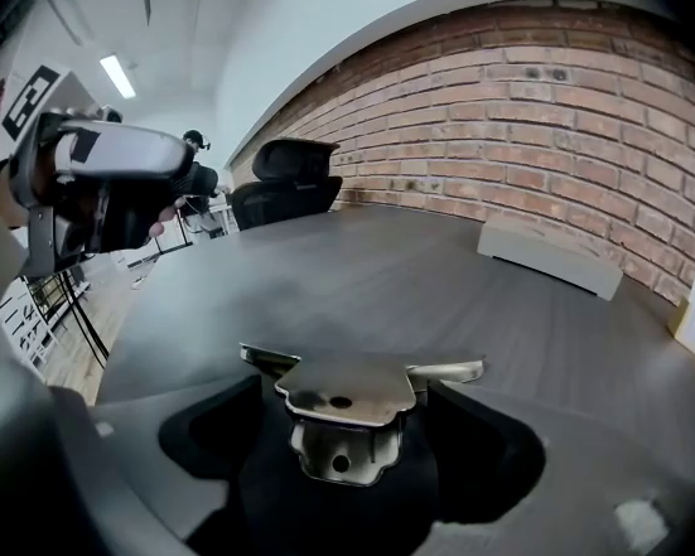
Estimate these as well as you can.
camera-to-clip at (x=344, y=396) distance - 3.3 inches
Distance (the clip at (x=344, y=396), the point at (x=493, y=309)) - 6.8 inches
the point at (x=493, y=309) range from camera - 6.5 inches
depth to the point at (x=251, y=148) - 71.8 inches
